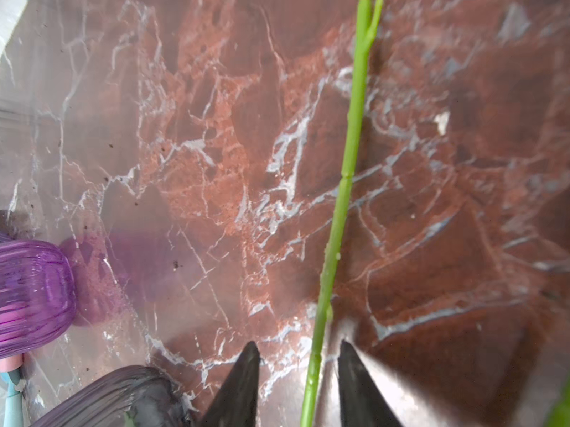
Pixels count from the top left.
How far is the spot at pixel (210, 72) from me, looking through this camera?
~0.135m
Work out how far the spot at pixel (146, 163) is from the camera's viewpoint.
~0.176m
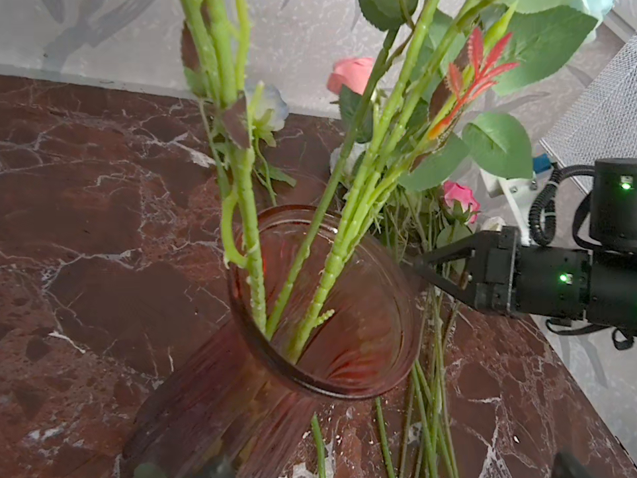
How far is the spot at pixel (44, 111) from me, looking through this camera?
~0.490m
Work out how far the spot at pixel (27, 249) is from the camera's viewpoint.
~0.399m
